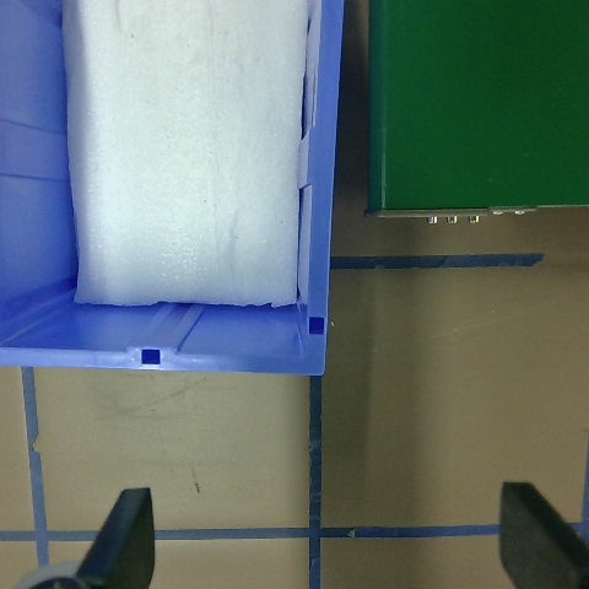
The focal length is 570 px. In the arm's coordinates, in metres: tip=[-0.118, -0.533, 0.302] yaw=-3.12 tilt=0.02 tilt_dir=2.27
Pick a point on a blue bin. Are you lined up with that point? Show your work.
Blue bin: at (31, 322)
Going straight down, the gripper lands at: (297, 357)
Gap right in the image ≈ -0.169 m
Gap up in the image ≈ 0.018 m
Image right, in the arm's axes = (cos(yaw), sin(yaw)) = (cos(-3.12), sin(-3.12)) = (-1.000, -0.022)
Image up, in the arm's axes = (-sin(yaw), cos(yaw)) = (0.022, -1.000)
Move = gap right × image right + gap up × image up = -0.169 × (-1.000, -0.022) + 0.018 × (0.022, -1.000) = (0.169, -0.014) m
Target = tip + move = (-0.118, -0.533) + (0.169, -0.014) = (0.051, -0.547) m
Distance to move = √(0.169² + (-0.014)²) = 0.170 m
Lined up (within 0.02 m)? 0.170 ≥ 0.02, so no
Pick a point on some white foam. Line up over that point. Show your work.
White foam: at (185, 86)
Going straight down, the gripper lands at: (297, 357)
Gap right in the image ≈ -0.072 m
Gap up in the image ≈ 0.176 m
Image right, in the arm's axes = (cos(yaw), sin(yaw)) = (cos(-3.12), sin(-3.12)) = (-1.000, -0.022)
Image up, in the arm's axes = (-sin(yaw), cos(yaw)) = (0.022, -1.000)
Move = gap right × image right + gap up × image up = -0.072 × (-1.000, -0.022) + 0.176 × (0.022, -1.000) = (0.076, -0.174) m
Target = tip + move = (-0.118, -0.533) + (0.076, -0.174) = (-0.042, -0.707) m
Distance to move = √(0.076² + (-0.174)²) = 0.190 m
Lined up already (within 0.02 m)? 0.190 ≥ 0.02, so no
